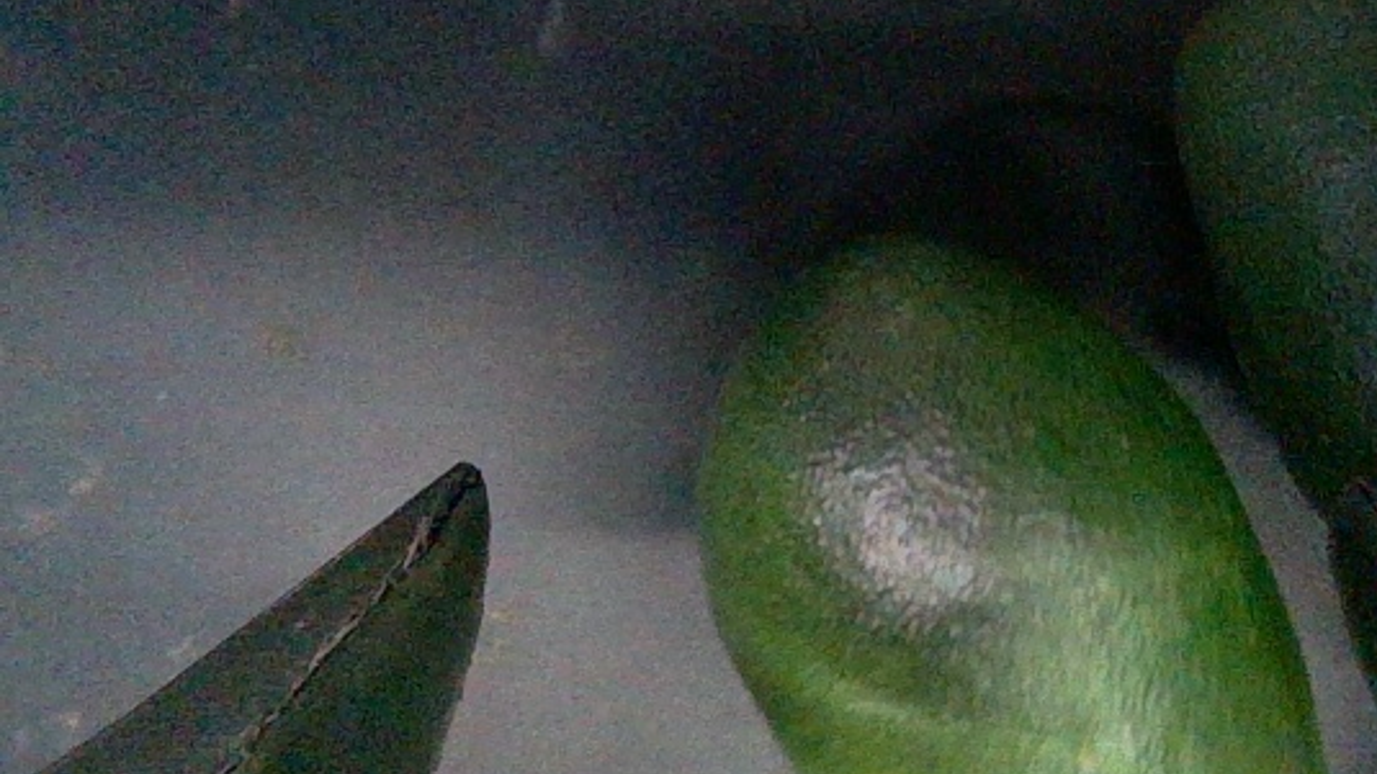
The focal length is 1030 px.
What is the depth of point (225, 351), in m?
0.137
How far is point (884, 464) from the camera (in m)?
0.090
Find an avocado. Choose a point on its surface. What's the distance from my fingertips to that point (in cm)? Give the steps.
Where the fingertips would meet: at (905, 509), depth ≈ 10.0 cm
Avocado: at (1005, 626), depth ≈ 8.7 cm
Forward = object depth − fingertip depth = 8.7 − 10.0 = -1.3 cm
Right of the fingertips ≈ 0.7 cm
Down from the fingertips ≈ 0.7 cm
Total distance = √(forward² + right² + down²) = √((-1.3)² + 0.7² + 0.7²) = 1.6 cm
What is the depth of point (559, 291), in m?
0.138
